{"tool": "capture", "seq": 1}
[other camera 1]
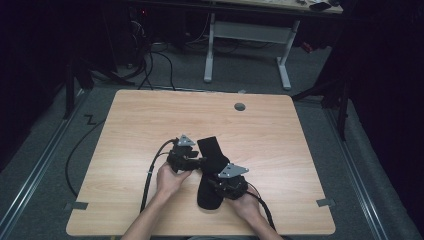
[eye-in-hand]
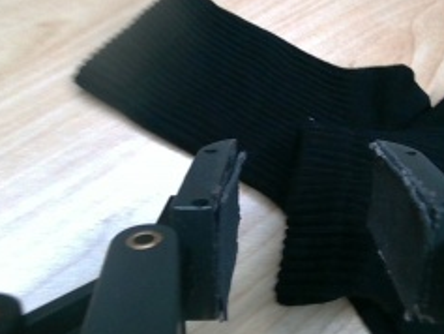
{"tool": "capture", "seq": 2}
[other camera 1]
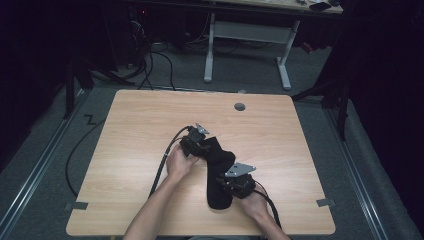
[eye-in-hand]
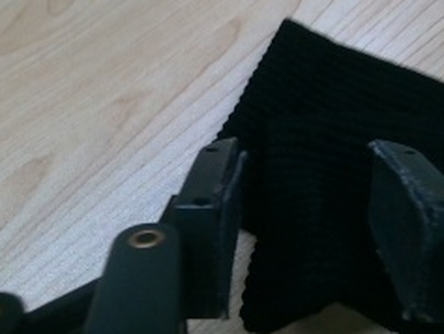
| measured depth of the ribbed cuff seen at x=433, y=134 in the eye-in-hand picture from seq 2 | 11.0 cm |
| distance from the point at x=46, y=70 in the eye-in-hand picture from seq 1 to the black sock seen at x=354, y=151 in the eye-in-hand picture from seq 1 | 12.8 cm |
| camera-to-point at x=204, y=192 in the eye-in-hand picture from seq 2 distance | 7.8 cm |
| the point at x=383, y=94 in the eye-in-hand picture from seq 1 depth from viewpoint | 17.9 cm |
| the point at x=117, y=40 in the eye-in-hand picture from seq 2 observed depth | 15.8 cm |
